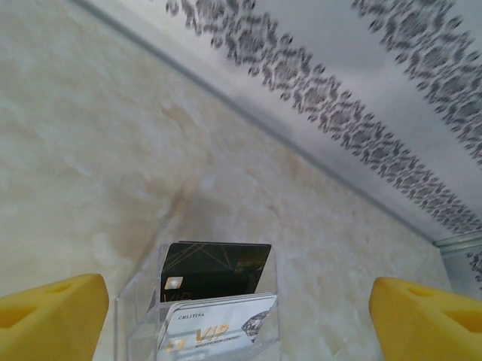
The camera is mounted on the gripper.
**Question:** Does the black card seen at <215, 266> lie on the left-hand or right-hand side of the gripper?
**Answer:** left

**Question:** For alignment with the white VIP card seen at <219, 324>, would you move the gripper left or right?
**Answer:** left

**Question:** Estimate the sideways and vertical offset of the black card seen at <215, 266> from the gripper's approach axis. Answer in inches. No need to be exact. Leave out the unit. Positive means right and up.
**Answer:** -1, -3

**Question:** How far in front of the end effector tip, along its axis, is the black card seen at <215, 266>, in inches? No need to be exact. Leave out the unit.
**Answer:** 3

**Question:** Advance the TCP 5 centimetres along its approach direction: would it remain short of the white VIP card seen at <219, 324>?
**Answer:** yep

